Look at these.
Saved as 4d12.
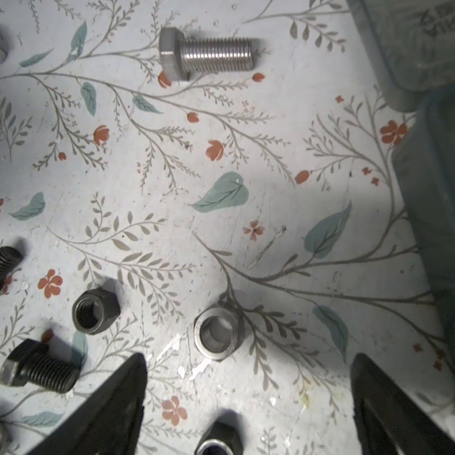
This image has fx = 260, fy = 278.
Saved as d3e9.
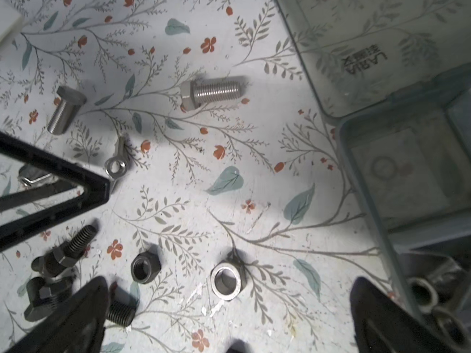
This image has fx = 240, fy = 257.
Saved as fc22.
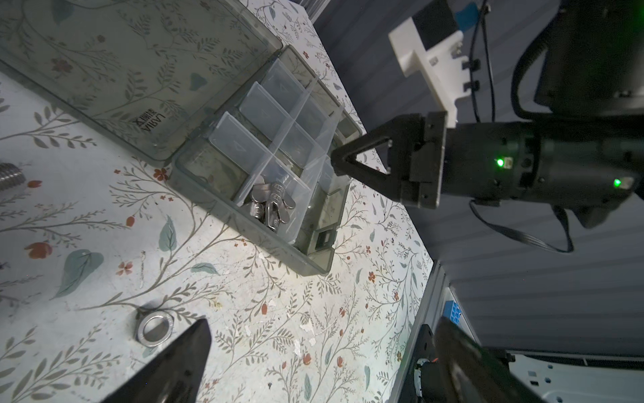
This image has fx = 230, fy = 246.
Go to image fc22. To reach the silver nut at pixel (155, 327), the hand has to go left.
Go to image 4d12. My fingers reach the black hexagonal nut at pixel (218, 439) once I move 0.5 inches to the left, 2.2 inches down and 0.2 inches forward.
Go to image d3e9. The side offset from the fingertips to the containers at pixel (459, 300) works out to 4.3 inches to the right.
